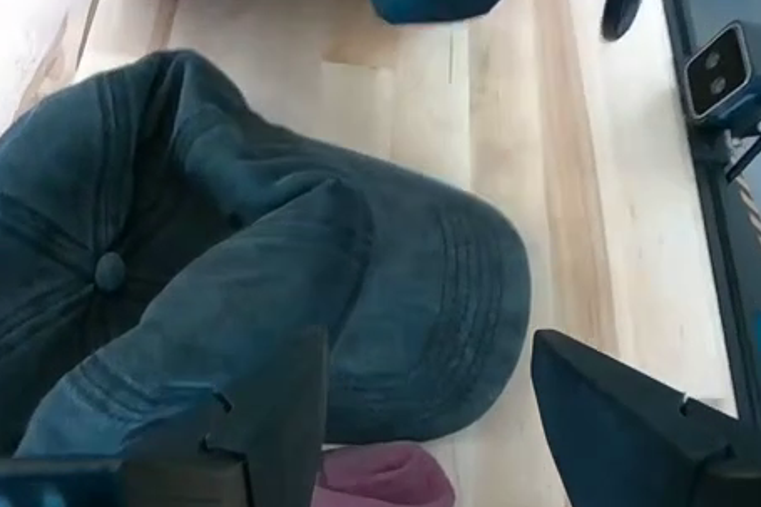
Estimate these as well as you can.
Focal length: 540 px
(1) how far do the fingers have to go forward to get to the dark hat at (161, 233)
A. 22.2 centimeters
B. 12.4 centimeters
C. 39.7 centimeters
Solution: B.
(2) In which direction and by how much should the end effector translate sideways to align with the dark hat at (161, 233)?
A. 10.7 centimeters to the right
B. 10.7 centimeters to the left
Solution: B.
